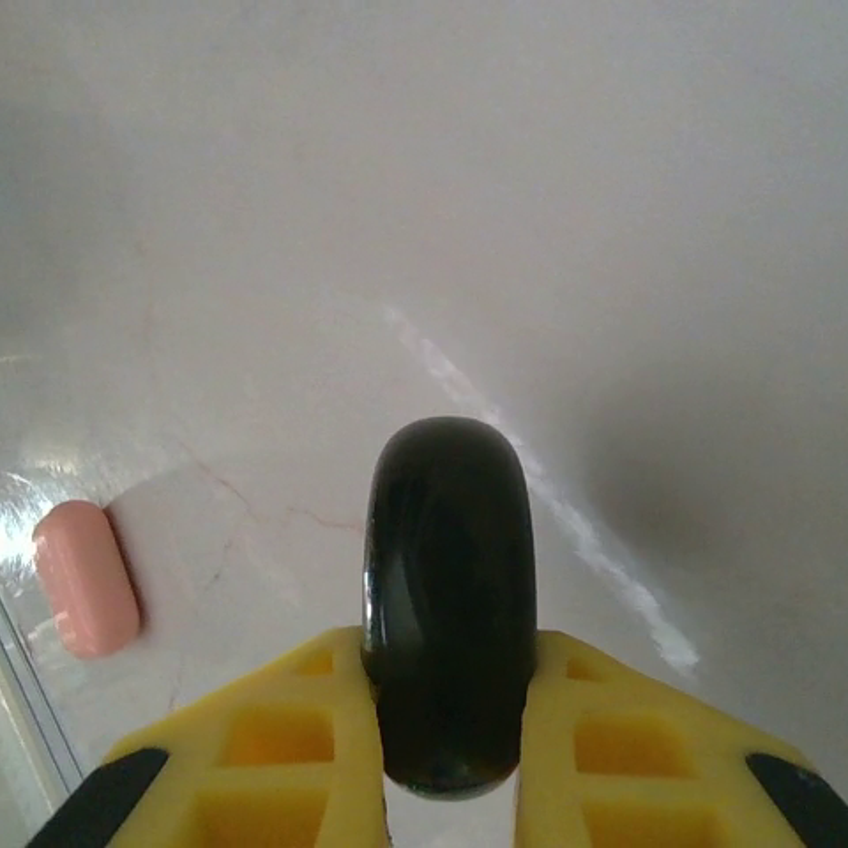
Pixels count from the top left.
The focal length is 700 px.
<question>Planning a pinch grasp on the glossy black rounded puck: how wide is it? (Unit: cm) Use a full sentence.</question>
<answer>A grasp on the glossy black rounded puck requires a jaw opening of about 2.0 cm.</answer>
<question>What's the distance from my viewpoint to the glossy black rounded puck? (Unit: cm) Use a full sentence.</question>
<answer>In camera coordinates, the glossy black rounded puck has a depth of 7.6 cm.</answer>
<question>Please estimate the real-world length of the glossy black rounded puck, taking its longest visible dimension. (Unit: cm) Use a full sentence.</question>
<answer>Measured along its longest side, the glossy black rounded puck is about 4.4 cm.</answer>
